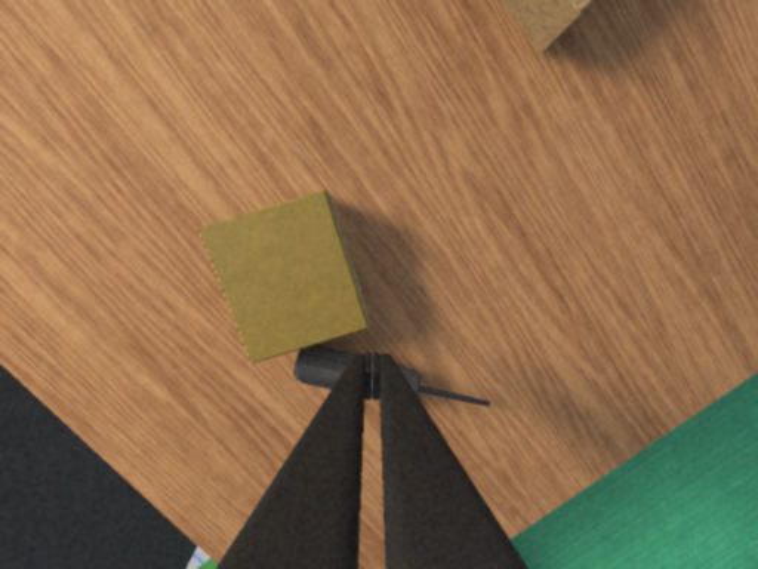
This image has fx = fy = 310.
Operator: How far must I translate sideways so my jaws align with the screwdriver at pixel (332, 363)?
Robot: The left/right displacement of the screwdriver at pixel (332, 363) relative to the tool tip is 23 mm left.
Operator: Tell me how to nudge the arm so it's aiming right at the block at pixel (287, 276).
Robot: For a straight-on approach to the block at pixel (287, 276), shift the end effector 41 mm left and 33 mm up.
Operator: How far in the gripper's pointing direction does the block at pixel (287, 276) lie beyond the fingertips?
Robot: The forward offset of the block at pixel (287, 276) from the gripper's fingertips along the gripper's axis is 27 mm.
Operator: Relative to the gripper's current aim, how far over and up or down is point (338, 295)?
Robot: You point straight at point (338, 295) after moving 17 mm left and 23 mm up.
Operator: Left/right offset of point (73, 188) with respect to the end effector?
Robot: Measured sideways from the fingers, the position of point (73, 188) is 165 mm left.
